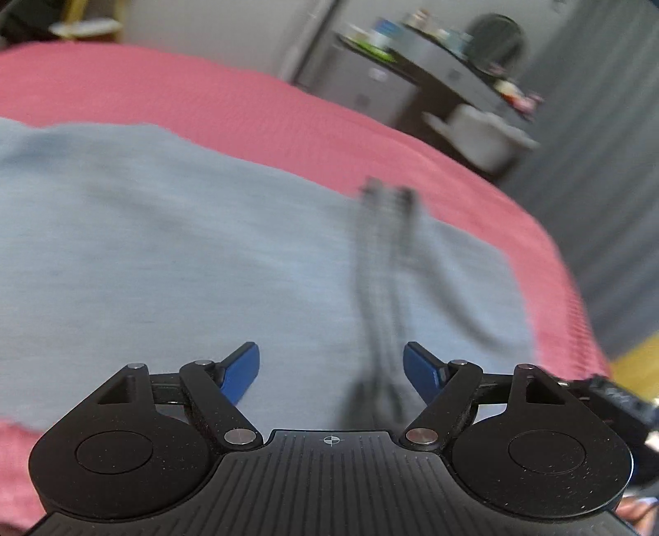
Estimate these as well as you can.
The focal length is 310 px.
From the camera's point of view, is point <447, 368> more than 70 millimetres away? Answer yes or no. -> yes
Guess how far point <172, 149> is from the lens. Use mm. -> 207 millimetres
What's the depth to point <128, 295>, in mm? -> 144 millimetres
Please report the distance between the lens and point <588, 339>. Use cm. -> 50.8 centimetres
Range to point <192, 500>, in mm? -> 42 millimetres
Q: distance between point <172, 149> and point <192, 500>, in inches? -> 9.6 inches
